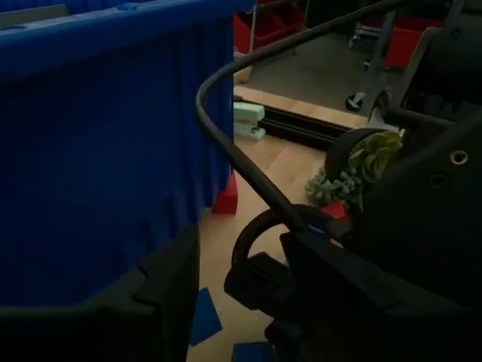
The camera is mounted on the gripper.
Input: To get the blue bin @ (59,164) out of the picture by the shortest sideways route, do I slide it right or left?
Output: Left
Input: Which way should the camera pan to push the small toy plant @ (374,152) further from the centre of the view, right or left?
Output: Left
Input: Suppose the small toy plant @ (374,152) moved straight down the image without any sideways drift. Would it end up in the right half of the frame?
Output: Yes
Input: Suppose a toy car drives from the blue bin @ (59,164) straight to the photo's right side. Does it have to cross the middle of the photo?
Output: Yes
